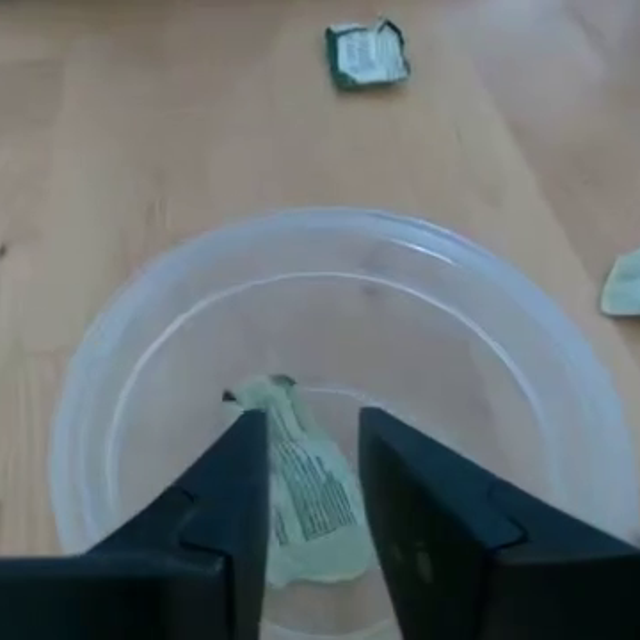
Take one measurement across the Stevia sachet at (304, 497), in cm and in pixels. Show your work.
True size ~ 4.8 cm
Edge pixels: (276, 375), (324, 581)
Size in the image = sqrt((324 - 276)**2 + (581 - 375)**2) = 212 px
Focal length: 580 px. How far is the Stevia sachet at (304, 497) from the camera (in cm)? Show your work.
Distance = focal length * true size / size in the image = 580 * 4.8 / 212 = 13.1 cm
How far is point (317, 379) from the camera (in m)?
0.144
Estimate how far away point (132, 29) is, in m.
0.294
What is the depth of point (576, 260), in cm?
19.9
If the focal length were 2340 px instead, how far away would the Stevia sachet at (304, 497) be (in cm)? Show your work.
Distance = focal length * true size / size in the image = 2340 * 4.8 / 212 = 53.0 cm
